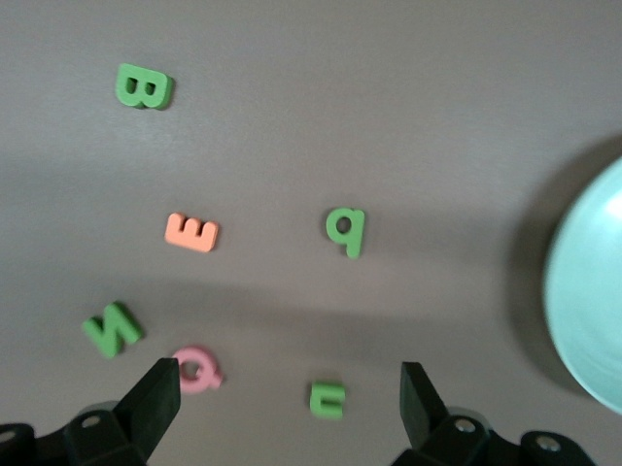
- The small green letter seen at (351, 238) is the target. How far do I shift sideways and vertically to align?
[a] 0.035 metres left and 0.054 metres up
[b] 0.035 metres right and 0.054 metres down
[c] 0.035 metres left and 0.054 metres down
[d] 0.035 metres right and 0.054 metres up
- [d]
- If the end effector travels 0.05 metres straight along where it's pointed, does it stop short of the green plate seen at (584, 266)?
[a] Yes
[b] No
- [a]
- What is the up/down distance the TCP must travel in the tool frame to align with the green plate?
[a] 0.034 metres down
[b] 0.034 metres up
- [b]
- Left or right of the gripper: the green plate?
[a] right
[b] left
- [a]
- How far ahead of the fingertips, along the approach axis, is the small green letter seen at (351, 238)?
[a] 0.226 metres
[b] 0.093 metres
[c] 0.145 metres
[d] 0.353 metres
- [b]
